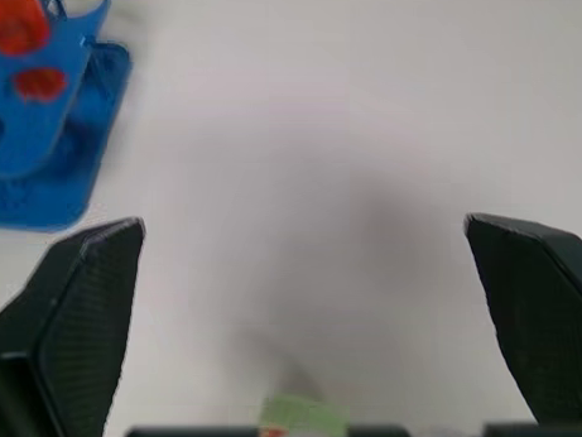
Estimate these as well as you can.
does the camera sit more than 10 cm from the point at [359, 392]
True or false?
True
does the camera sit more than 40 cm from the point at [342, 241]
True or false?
False
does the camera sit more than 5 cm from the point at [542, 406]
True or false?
True
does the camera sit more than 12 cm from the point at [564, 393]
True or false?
False
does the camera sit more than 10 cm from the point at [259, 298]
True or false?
True
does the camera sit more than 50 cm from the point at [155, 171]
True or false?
False
